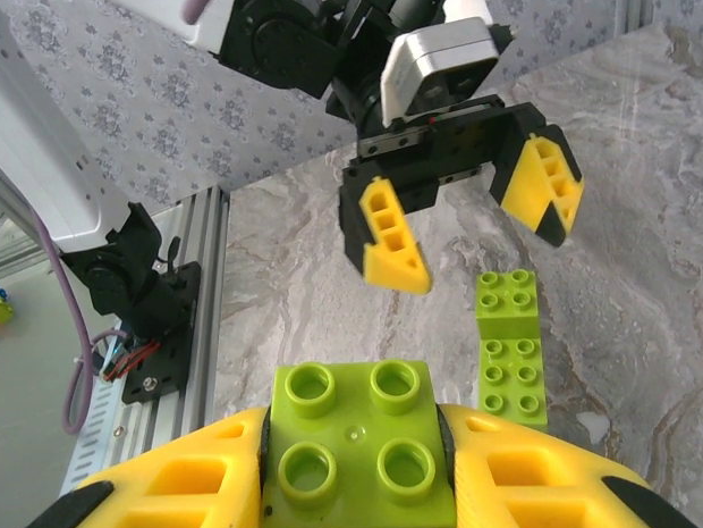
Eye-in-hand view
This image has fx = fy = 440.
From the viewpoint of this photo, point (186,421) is 41.4 centimetres away.
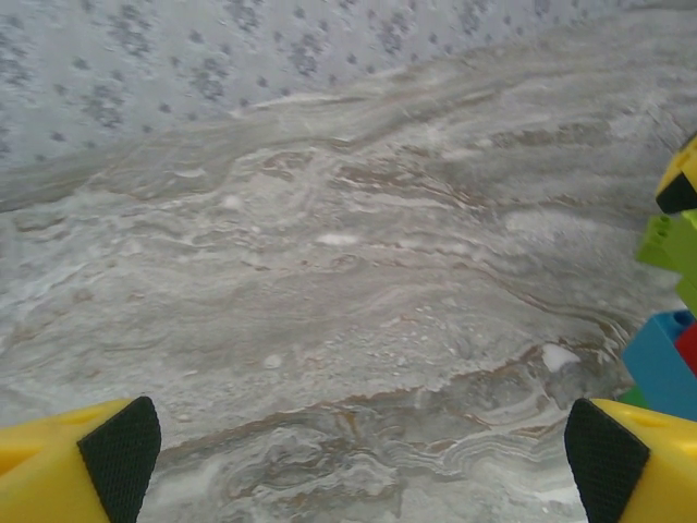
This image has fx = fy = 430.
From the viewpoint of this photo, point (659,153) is 39.0 centimetres away.
